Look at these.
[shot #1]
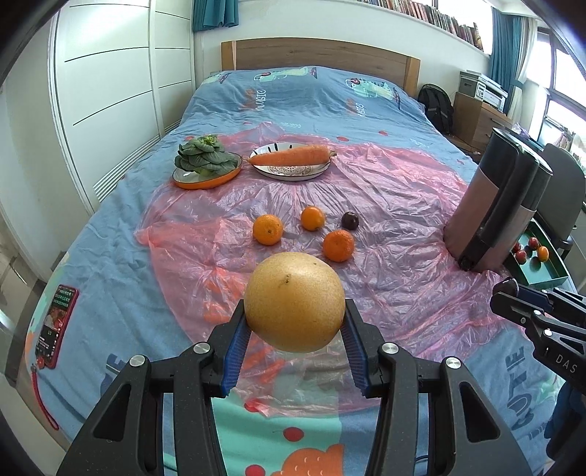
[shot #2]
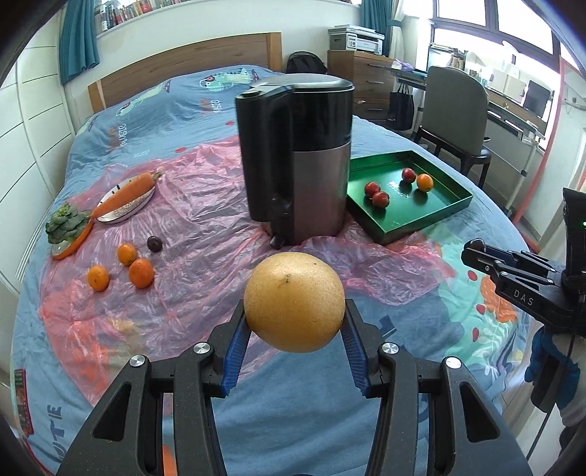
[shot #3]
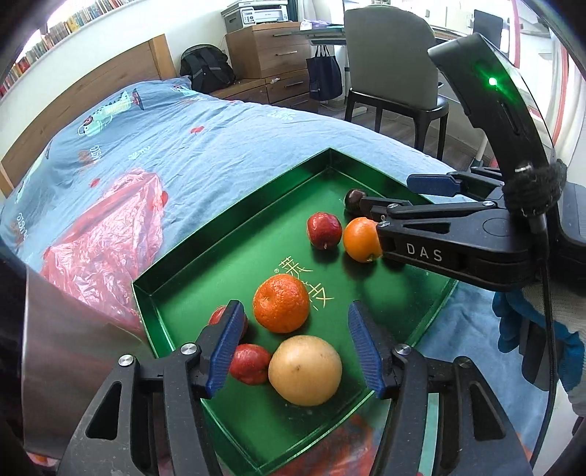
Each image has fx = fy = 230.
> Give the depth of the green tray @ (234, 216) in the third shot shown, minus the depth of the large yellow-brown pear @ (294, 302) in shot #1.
15.2cm
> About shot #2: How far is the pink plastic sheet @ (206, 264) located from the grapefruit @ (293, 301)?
26.0cm
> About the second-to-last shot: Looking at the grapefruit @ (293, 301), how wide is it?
4.7cm
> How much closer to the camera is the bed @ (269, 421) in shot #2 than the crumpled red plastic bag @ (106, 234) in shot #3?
10.2cm
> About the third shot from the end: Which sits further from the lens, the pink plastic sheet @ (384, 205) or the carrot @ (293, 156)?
The carrot
